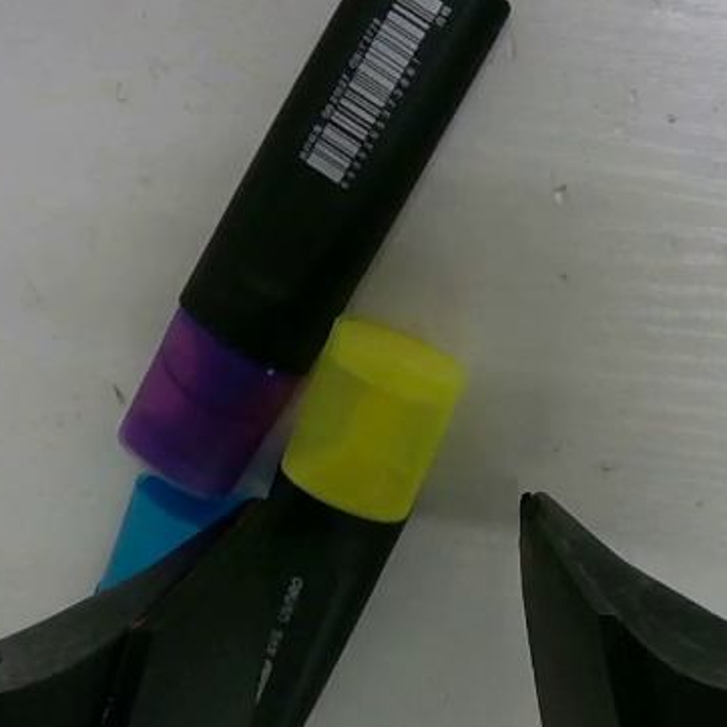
To start with the rightmost of the two items in the image, which should the arm pick up, the yellow cap at x=384, y=392 or the purple cap at x=205, y=408?
Options: the yellow cap | the purple cap
the yellow cap
Suppose I rotate this shot 90° counterclockwise to make it portrait. Will the yellow cap at x=384, y=392 sit higher or lower in the frame than the purple cap at x=205, y=408?
Options: higher | lower
higher
